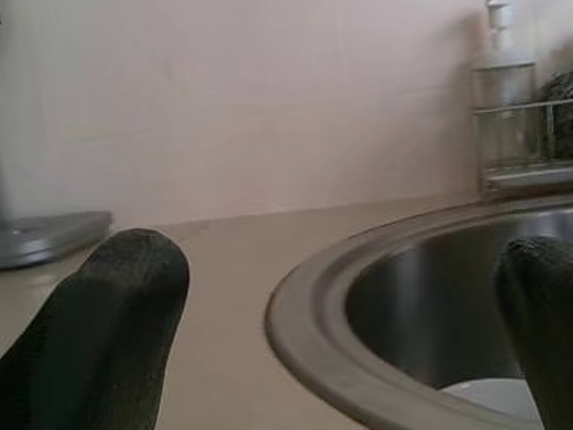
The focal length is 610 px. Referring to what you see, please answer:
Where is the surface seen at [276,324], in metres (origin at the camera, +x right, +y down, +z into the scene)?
(-0.006, 0.062, 0.344)

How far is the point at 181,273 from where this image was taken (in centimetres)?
10.1

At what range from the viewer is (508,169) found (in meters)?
0.56

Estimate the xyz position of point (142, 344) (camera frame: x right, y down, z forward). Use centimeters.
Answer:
(-1.9, 1.7, 8.2)

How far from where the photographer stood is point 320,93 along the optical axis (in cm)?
63.9

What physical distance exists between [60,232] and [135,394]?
570 millimetres

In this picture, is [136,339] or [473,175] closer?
[136,339]

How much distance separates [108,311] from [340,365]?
222 millimetres

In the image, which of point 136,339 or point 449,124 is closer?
point 136,339

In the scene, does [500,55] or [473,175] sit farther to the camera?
[473,175]

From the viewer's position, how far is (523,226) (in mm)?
519

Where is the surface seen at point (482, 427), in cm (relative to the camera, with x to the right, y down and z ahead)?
(7.0, 7.6, 21.5)

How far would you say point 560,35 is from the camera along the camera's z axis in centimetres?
57.6

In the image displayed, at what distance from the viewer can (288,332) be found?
33.1 centimetres

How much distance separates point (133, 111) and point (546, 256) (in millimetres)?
652

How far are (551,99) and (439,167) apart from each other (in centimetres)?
13.4

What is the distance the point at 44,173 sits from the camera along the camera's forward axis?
0.74 meters

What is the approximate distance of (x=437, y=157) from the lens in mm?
626

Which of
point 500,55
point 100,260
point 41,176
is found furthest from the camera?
point 41,176

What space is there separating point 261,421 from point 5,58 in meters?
0.62

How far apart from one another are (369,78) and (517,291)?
0.55 m

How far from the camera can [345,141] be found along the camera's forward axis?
2.112 ft

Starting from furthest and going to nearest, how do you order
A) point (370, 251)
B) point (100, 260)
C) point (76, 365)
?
point (370, 251) > point (100, 260) > point (76, 365)
